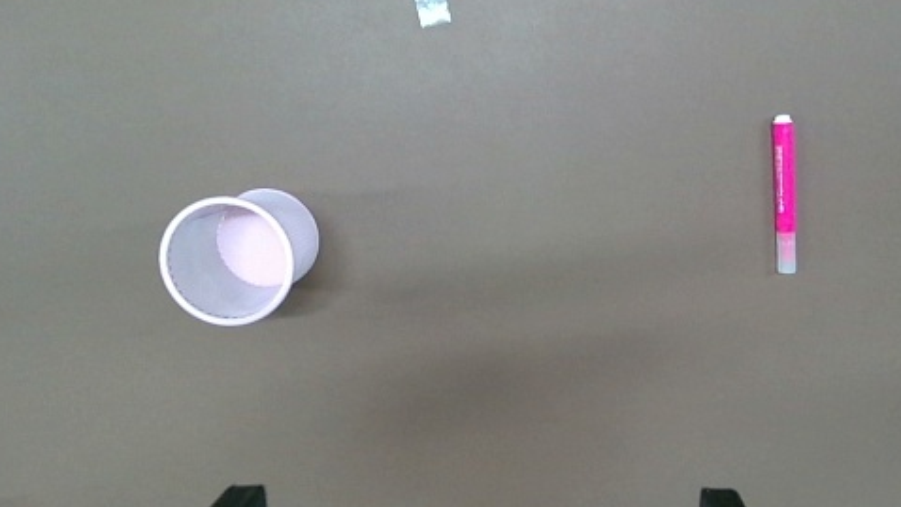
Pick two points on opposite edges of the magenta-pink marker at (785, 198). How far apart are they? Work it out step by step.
Physical size ≈ 13.3 cm
Opposite edges: (782, 115), (788, 273)
Size in the image = √((788 - 782)² + (273 - 115)²) = 158 px
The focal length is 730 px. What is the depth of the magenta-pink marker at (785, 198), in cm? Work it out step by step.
Depth = focal length × physical size / size in the image = 730 × 13.3 / 158 = 61.4 cm
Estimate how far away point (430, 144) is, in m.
0.58
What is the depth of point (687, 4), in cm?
57.5
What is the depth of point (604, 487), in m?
0.65
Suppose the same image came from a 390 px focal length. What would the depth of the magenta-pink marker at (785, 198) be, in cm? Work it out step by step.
Depth = focal length × physical size / size in the image = 390 × 13.3 / 158 = 32.8 cm
